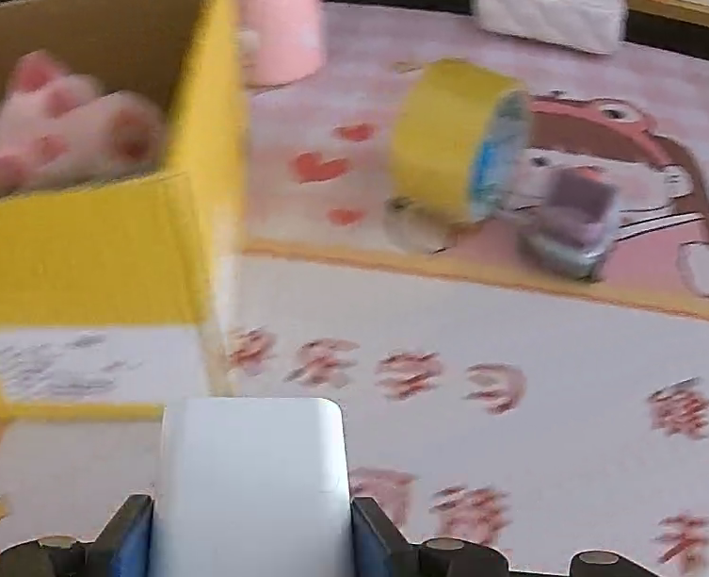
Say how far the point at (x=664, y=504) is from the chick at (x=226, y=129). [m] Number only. Not in frame
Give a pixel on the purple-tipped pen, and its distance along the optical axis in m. Purple-tipped pen not found
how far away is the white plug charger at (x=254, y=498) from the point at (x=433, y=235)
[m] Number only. 0.260
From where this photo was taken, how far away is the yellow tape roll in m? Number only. 0.324
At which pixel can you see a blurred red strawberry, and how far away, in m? Not in view
